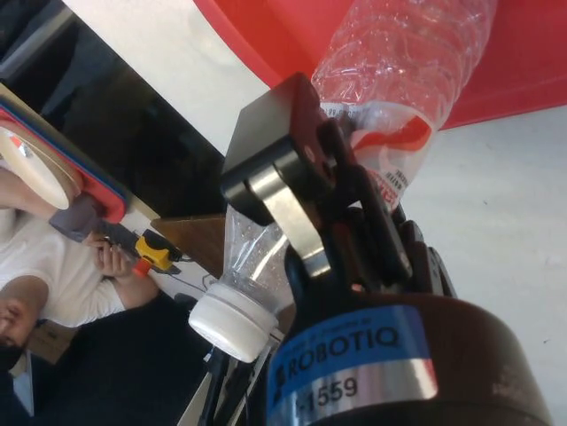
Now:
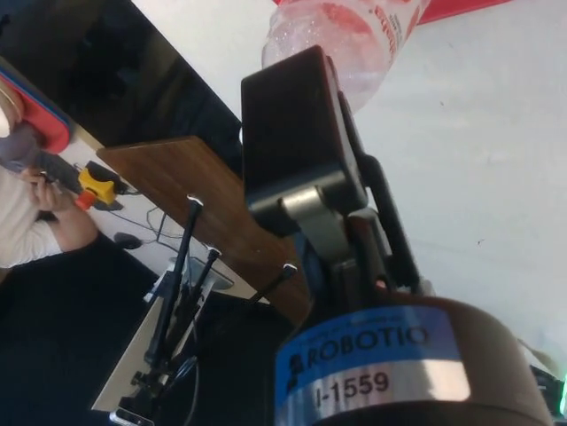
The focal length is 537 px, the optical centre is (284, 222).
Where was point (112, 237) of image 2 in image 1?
[173, 296]
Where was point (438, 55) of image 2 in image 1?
[474, 156]
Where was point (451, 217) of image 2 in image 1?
[510, 314]
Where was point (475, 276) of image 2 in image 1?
[544, 374]
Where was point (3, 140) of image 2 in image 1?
[64, 212]
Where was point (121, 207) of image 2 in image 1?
[179, 271]
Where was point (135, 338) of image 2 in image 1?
[187, 409]
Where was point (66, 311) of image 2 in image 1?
[132, 367]
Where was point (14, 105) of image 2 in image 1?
[73, 180]
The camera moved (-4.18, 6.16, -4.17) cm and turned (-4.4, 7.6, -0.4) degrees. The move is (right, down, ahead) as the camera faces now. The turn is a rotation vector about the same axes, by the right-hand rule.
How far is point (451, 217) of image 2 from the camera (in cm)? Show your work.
Same point in image 1: (510, 314)
Lens distortion: small
With the camera's turn undone = (510, 314) rotated by (4.4, -7.6, 0.4) degrees = (428, 270)
Disparity in y = 270 - 217 = 53 px
Pixels from centre = 270 - 222 = 48 px
Depth = (focal length * move down - pixels from centre * move ahead) / disparity = (537 * 6.16 - 48 * (-4.17)) / 53 = (3307.92 - (-200.16)) / 53 = 3508.08 / 53 = 66.2 cm
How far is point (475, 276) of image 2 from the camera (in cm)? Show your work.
Same point in image 1: (544, 374)
Lens distortion: small
With the camera's turn undone = (544, 374) rotated by (4.4, -7.6, 0.4) degrees = (456, 325)
Disparity in y = 325 - 276 = 49 px
Pixels from centre = 325 - 222 = 103 px
Depth = (focal length * move down - pixels from centre * move ahead) / disparity = (537 * 6.16 - 103 * (-4.17)) / 49 = (3307.92 - (-429.51)) / 49 = 3737.43 / 49 = 76.3 cm
